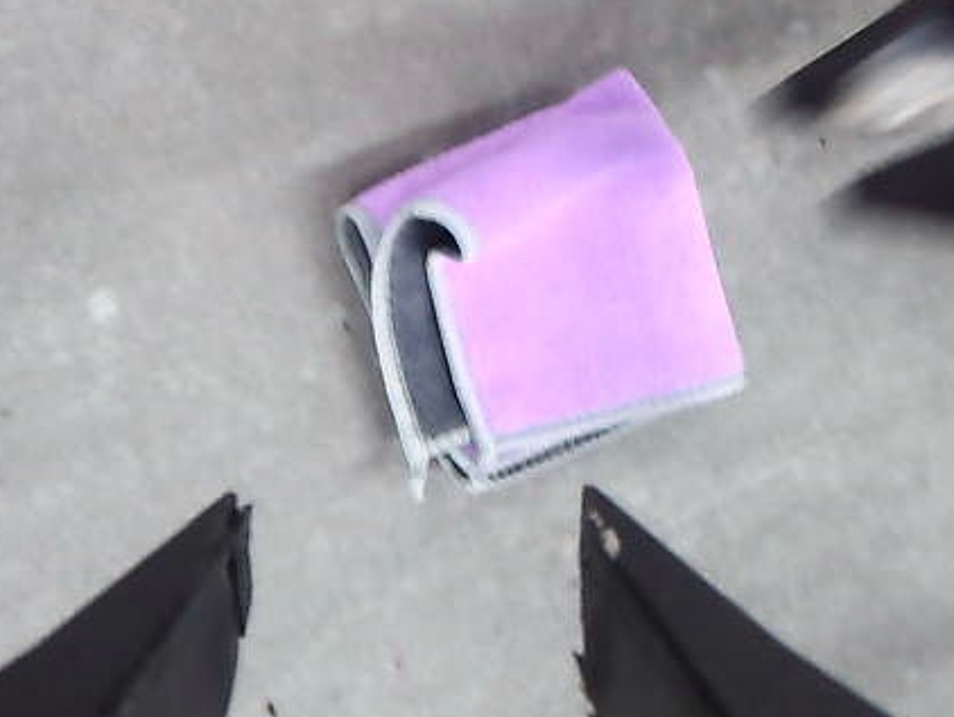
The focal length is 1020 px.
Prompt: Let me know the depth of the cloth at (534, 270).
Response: approx. 361 millimetres

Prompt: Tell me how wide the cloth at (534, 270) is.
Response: approx. 127 millimetres

